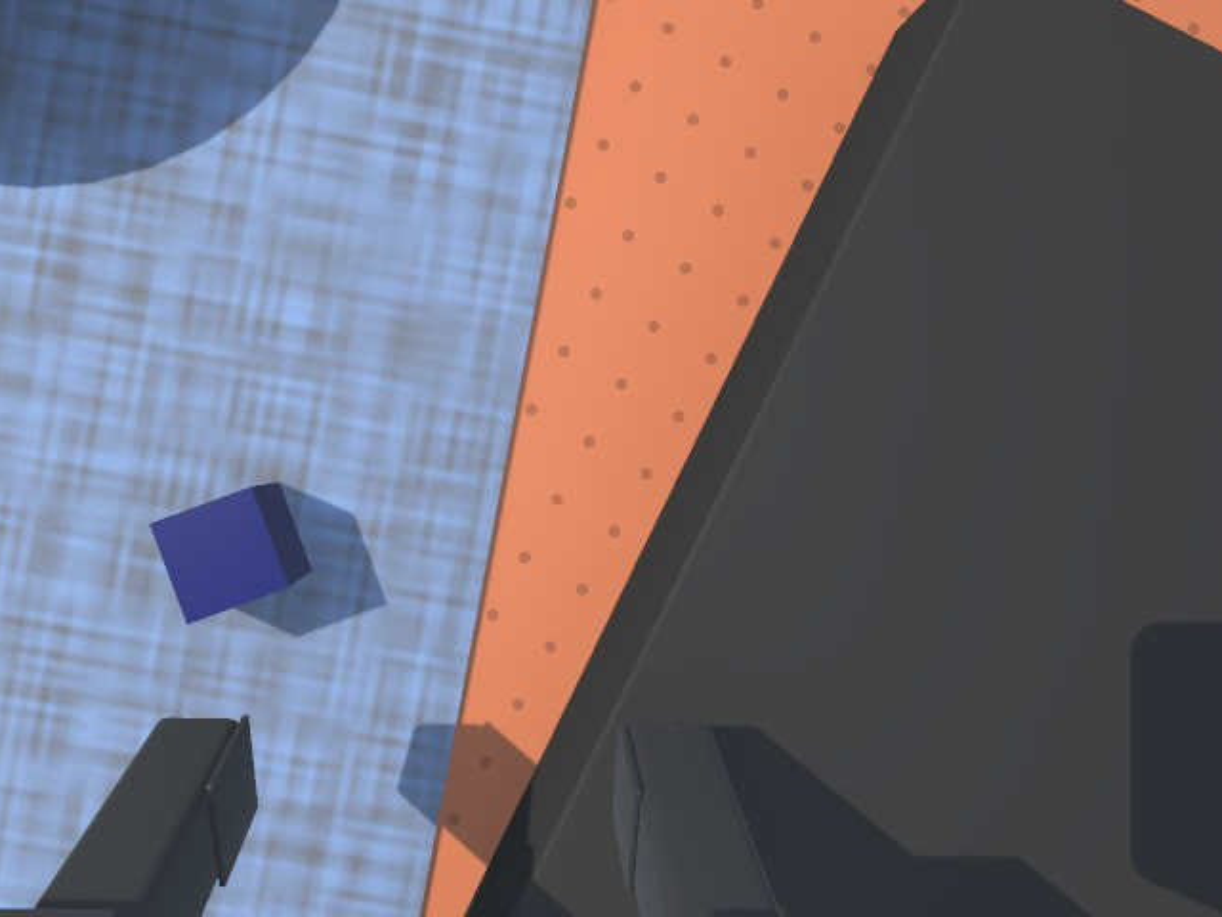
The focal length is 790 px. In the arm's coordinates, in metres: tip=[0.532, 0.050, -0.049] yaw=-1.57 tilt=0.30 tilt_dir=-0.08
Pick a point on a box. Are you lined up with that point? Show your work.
Box: pixel (993, 507)
Going straight down, the gripper lands at: (447, 682)
Error right in the picture: about 0.093 m
Error up in the picture: about 0.039 m
Picture right, in the arm's axes = (cos(yaw), sin(yaw)) = (cos(-1.57), sin(-1.57)) = (0.001, -1.000)
Picture up, in the arm's axes = (-sin(yaw), cos(yaw)) = (1.000, 0.001)
Move = error right * picture right + error up * picture up = 0.093 * (0.001, -1.000) + 0.039 * (1.000, 0.001) = (0.039, -0.093) m
Goal = tip + move = (0.532, 0.050) + (0.039, -0.093) = (0.571, -0.043) m
Distance to move = sqrt(0.039^2 + (-0.093)^2) = 0.101 m
Lined up (within 0.02 m)? 0.101 >= 0.02, so no
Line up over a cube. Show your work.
Cube: pixel (231, 551)
Going straight down, the gripper lands at: (447, 682)
Error right in the picture: about -0.038 m
Error up in the picture: about 0.029 m
Picture right, in the arm's axes = (cos(yaw), sin(yaw)) = (cos(-1.57), sin(-1.57)) = (0.001, -1.000)
Picture up, in the arm's axes = (-sin(yaw), cos(yaw)) = (1.000, 0.001)
Move = error right * picture right + error up * picture up = -0.038 * (0.001, -1.000) + 0.029 * (1.000, 0.001) = (0.029, 0.038) m
Goal = tip + move = (0.532, 0.050) + (0.029, 0.038) = (0.561, 0.088) m
Distance to move = sqrt(0.029^2 + 0.038^2) = 0.048 m
Lined up already (within 0.02 m)? 0.048 >= 0.02, so no
